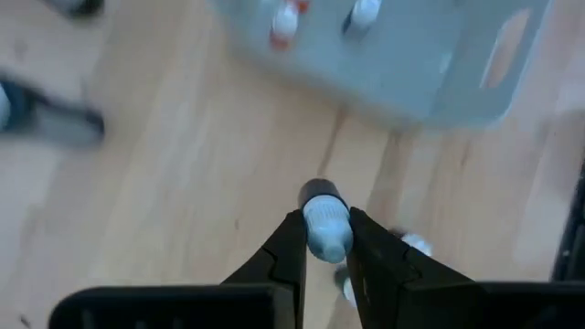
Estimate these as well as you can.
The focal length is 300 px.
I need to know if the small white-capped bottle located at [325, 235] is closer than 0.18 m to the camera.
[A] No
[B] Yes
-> [B]
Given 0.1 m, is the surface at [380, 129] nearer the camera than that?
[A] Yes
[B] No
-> [B]
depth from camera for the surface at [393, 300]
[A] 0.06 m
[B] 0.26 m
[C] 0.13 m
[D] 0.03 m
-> [A]
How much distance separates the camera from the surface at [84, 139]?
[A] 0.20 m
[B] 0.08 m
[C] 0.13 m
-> [A]
